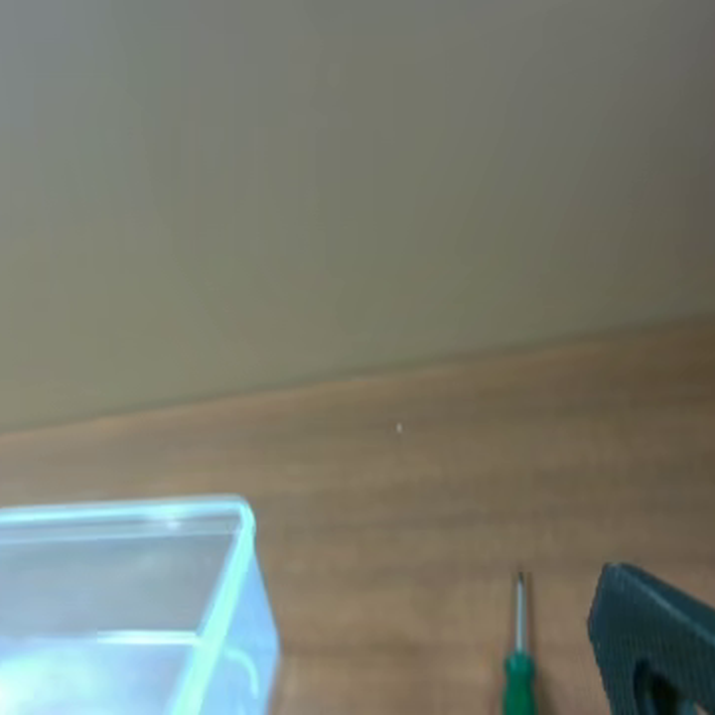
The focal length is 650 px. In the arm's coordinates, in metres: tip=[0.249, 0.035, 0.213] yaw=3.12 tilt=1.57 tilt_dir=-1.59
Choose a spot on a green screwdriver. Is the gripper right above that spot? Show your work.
Green screwdriver: at (519, 666)
Spot straight below the gripper: below the picture
Gap right in the picture ≈ 0.061 m
Gap up in the picture ≈ 0.154 m
Picture right, in the arm's axes = (cos(yaw), sin(yaw)) = (cos(3.12), sin(3.12)) = (-1.000, 0.022)
Picture up, in the arm's axes = (-sin(yaw), cos(yaw)) = (-0.022, -1.000)
Move = gap right * picture right + gap up * picture up = 0.061 * (-1.000, 0.022) + 0.154 * (-0.022, -1.000) = (-0.064, -0.153) m
Target = tip + move = (0.249, 0.035) + (-0.064, -0.153) = (0.185, -0.118) m
Distance to move = sqrt((-0.064)^2 + (-0.153)^2) = 0.166 m
Lined up (within 0.02 m)? 0.166 >= 0.02, so no
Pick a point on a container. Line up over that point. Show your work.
Container: at (114, 586)
Spot straight below the gripper: below the picture
Gap right in the picture ≈ -0.159 m
Gap up in the picture ≈ 0.228 m
Picture right, in the arm's axes = (cos(yaw), sin(yaw)) = (cos(3.12), sin(3.12)) = (-1.000, 0.022)
Picture up, in the arm's axes = (-sin(yaw), cos(yaw)) = (-0.022, -1.000)
Move = gap right * picture right + gap up * picture up = -0.159 * (-1.000, 0.022) + 0.228 * (-0.022, -1.000) = (0.154, -0.231) m
Target = tip + move = (0.249, 0.035) + (0.154, -0.231) = (0.403, -0.196) m
Distance to move = sqrt(0.154^2 + (-0.231)^2) = 0.278 m
Lined up before moving (within 0.02 m)? 0.278 >= 0.02, so no
